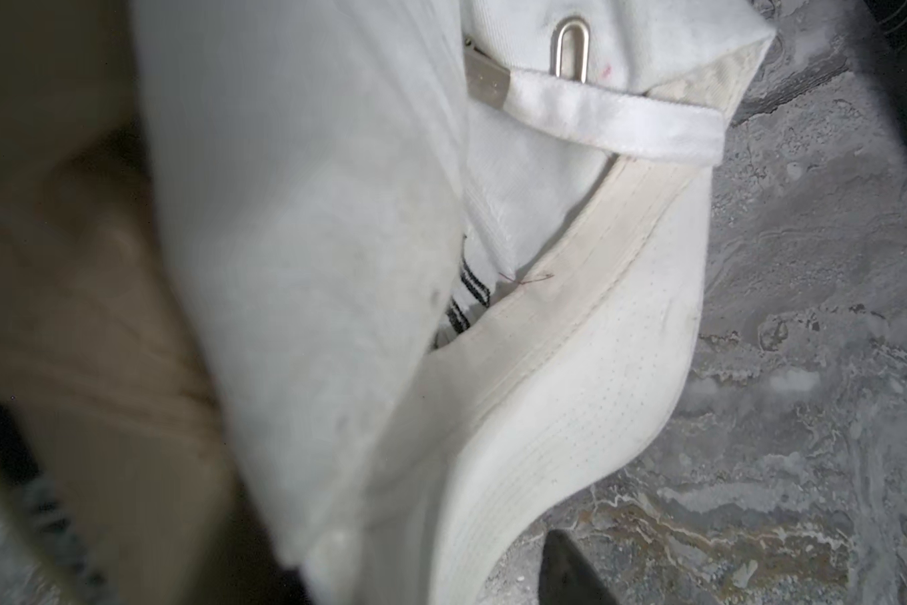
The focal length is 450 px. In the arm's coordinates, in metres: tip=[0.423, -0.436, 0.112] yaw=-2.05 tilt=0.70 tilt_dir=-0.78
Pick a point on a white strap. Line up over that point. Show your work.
White strap: pixel (640, 127)
Where the gripper would land: (397, 479)
Error right in the picture ≈ 0.067 m
Error up in the picture ≈ 0.112 m
Picture right, in the arm's axes = (cos(yaw), sin(yaw)) = (cos(-2.05), sin(-2.05)) = (-0.461, -0.887)
Picture up, in the arm's axes = (-sin(yaw), cos(yaw)) = (0.887, -0.461)
Move = error right × picture right + error up × picture up = 0.067 × (-0.461, -0.887) + 0.112 × (0.887, -0.461) = (0.068, -0.111) m
New position = tip + move = (0.423, -0.436) + (0.068, -0.111) = (0.491, -0.547) m
Length of the move = √(0.068² + (-0.111)²) = 0.130 m
Already lined up (within 0.02 m)? 0.130 ≥ 0.02, so no
